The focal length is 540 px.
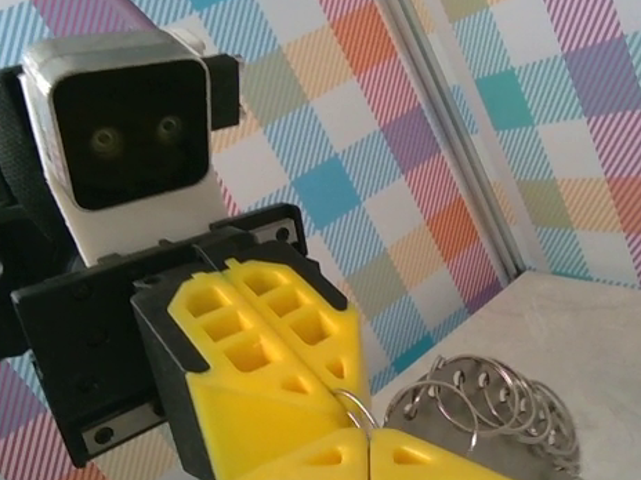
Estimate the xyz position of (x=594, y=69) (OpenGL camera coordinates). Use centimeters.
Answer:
(32.9, 20.5, -63.1)

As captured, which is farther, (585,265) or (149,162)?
(585,265)

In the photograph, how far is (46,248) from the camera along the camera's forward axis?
10.28 inches

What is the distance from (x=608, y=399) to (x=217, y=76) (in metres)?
0.593

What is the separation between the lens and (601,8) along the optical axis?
0.583 metres

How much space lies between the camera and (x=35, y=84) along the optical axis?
14.3 cm

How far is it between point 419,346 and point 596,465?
427 mm

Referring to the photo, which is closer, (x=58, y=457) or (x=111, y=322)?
(x=111, y=322)

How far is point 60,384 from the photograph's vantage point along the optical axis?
6.41 inches

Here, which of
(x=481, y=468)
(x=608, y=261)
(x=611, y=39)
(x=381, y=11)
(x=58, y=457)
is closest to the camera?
(x=481, y=468)

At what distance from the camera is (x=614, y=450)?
1.712 feet

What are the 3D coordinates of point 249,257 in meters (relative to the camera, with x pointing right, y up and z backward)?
(-0.022, -0.005, -0.170)

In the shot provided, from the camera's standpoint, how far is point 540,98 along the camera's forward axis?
727 millimetres

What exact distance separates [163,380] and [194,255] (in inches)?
1.69

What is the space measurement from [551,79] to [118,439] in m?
0.690

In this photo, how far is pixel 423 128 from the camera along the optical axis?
898 mm

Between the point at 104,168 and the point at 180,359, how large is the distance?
6.3 cm

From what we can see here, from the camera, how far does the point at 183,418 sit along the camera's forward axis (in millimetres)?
141

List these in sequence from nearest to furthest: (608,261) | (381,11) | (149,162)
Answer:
(149,162), (608,261), (381,11)

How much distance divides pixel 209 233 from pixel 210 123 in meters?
0.036

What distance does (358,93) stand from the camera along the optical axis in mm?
850

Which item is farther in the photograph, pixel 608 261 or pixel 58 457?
pixel 608 261

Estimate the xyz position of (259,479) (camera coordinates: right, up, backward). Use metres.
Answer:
(-0.008, -0.032, -0.073)
